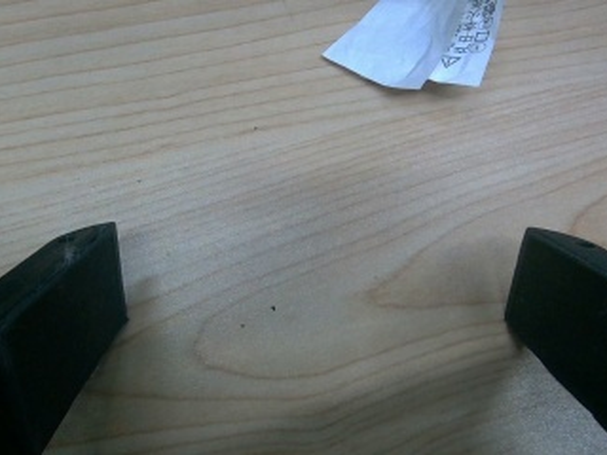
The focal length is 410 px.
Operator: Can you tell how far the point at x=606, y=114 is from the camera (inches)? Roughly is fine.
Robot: 5 inches.
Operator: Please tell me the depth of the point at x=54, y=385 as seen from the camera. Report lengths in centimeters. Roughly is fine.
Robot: 6 centimeters.
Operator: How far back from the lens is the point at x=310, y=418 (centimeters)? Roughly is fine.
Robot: 9 centimeters.
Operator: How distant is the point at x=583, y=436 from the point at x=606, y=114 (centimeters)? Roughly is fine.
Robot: 9 centimeters.
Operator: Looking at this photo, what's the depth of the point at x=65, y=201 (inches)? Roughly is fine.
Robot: 4 inches.
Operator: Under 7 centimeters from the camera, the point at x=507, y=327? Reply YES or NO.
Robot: NO.
